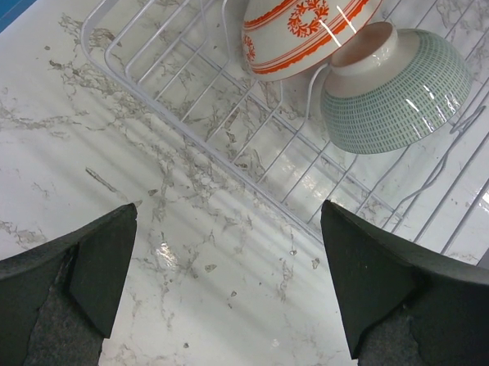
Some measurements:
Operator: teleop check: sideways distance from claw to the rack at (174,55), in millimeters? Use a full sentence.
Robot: The left/right gap between the gripper fingers and the rack at (174,55) measures 54 mm to the left.
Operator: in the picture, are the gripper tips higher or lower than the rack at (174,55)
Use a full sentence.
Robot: In the picture, the gripper tips appear lower than the rack at (174,55).
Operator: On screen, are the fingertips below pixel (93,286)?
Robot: No.
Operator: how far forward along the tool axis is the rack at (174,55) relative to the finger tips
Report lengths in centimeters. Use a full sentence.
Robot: Measured along the approach axis, the fingertips are short of the rack at (174,55) by 20.7 cm.
